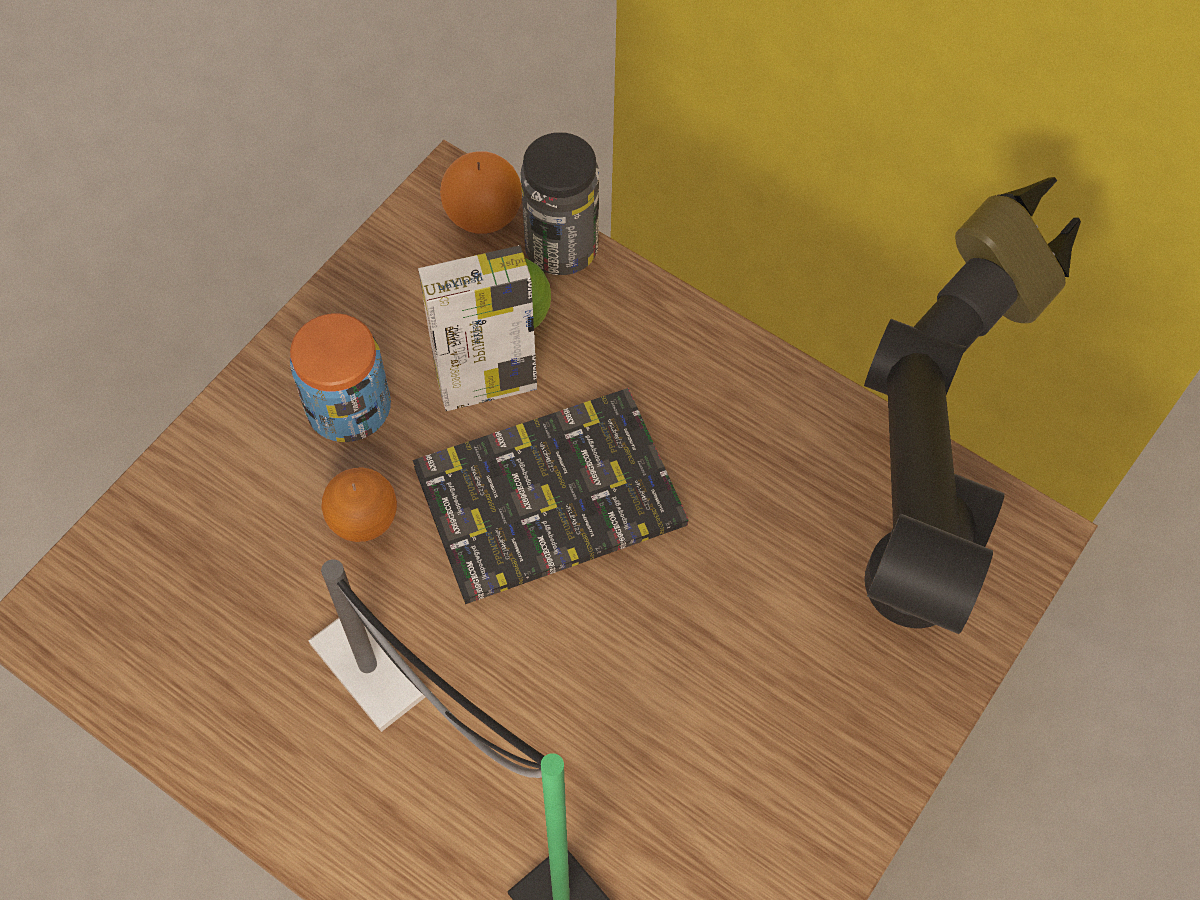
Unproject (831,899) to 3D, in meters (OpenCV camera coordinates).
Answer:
(0.191, 0.370, 1.264)

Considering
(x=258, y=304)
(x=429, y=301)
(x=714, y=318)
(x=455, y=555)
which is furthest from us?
(x=258, y=304)

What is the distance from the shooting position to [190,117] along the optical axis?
2.76m

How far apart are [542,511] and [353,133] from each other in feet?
5.01

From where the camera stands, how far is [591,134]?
9.030ft

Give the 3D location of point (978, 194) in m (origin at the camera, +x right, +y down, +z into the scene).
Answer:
(0.419, -0.283, 1.702)

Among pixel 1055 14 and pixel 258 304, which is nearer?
pixel 1055 14

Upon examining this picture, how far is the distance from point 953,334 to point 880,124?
40.5 cm

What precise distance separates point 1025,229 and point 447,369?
0.55m

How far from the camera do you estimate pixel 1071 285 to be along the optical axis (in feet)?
5.65

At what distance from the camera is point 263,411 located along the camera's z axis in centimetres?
147.0

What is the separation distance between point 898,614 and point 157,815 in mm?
1275

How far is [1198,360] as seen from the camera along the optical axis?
1.69m

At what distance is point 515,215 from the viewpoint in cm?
154.9

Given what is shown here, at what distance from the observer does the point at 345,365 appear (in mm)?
1367

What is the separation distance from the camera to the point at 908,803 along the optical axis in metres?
1.30

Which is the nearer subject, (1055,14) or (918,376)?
(918,376)
